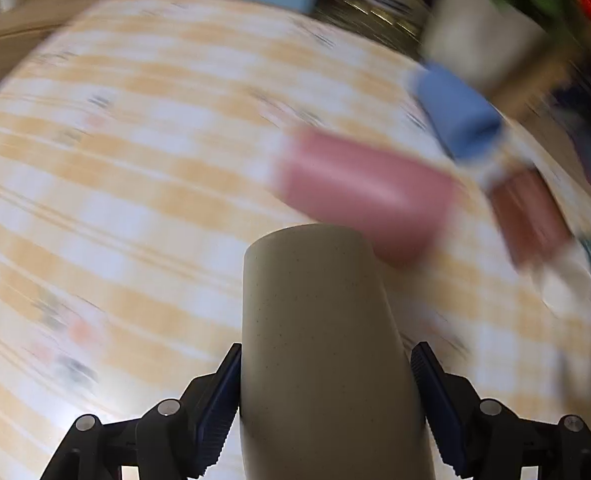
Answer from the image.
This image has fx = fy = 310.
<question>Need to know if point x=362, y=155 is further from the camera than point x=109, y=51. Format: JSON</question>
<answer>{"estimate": false}</answer>
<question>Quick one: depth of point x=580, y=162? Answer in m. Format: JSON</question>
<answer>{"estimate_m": 0.507}</answer>
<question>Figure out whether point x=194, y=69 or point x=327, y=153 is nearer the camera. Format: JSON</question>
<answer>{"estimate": "point x=327, y=153"}</answer>
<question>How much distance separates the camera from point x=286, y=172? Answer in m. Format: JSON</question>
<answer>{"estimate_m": 0.182}</answer>
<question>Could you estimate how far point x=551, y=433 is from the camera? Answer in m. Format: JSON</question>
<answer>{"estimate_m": 0.050}</answer>
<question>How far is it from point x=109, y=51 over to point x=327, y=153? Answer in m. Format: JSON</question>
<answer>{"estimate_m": 0.305}</answer>
